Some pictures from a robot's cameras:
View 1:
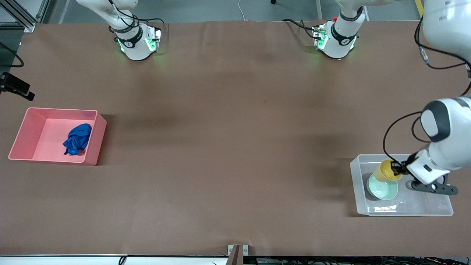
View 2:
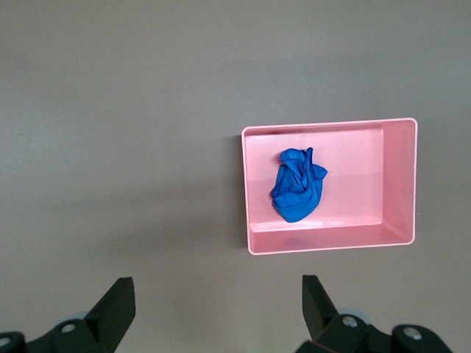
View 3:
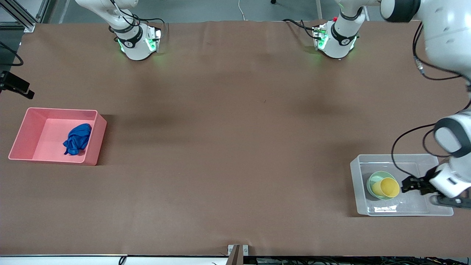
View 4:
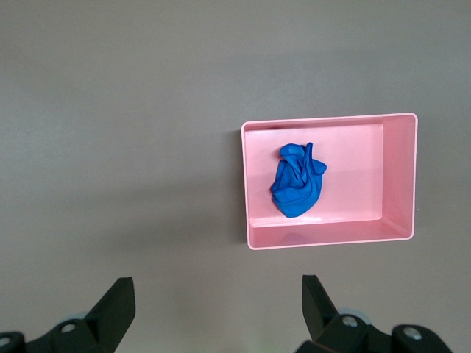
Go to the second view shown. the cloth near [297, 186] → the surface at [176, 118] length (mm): 290
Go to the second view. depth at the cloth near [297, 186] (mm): 581
